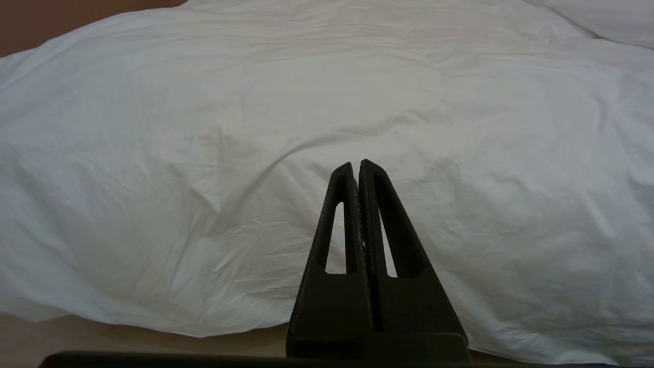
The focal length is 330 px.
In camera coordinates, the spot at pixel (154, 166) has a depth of 44 cm.
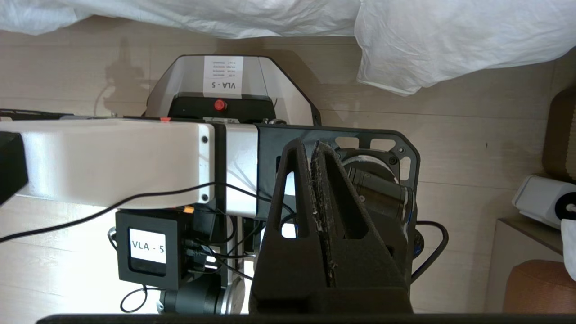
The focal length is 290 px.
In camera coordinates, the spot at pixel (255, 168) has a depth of 44 cm.
